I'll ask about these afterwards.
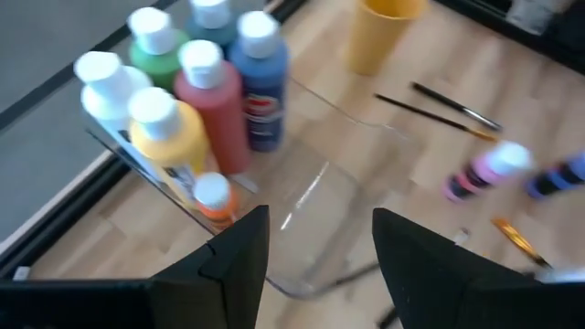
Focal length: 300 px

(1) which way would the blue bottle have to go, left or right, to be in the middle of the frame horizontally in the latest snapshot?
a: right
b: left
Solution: b
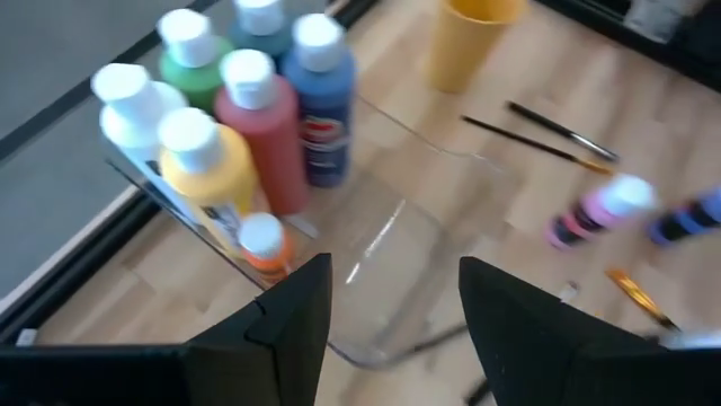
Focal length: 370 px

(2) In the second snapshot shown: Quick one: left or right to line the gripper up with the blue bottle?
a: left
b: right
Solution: b
